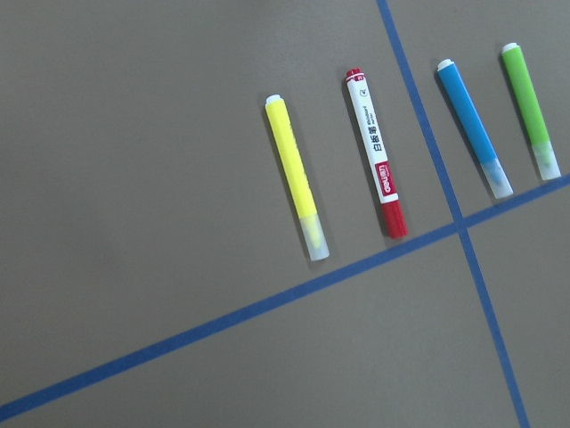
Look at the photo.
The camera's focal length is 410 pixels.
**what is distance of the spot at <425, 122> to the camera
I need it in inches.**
14.3 in.

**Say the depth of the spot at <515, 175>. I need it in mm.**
386 mm.

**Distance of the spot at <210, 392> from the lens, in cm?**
30.7 cm.

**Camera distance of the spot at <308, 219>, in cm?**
32.3 cm.

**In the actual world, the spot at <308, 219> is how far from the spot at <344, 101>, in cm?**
10.6 cm.

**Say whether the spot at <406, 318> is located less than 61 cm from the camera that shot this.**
Yes.

